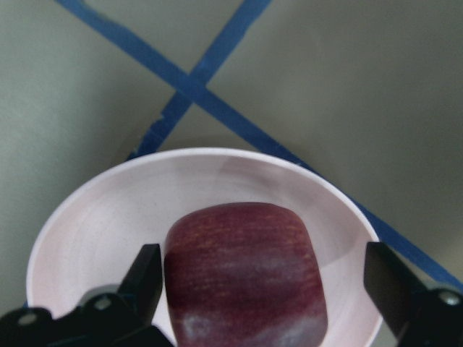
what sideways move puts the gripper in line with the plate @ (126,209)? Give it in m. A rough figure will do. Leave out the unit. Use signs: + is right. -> -0.07
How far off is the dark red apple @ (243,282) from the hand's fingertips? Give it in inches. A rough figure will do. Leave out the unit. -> 1
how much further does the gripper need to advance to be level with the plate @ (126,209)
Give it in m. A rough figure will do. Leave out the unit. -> 0.03
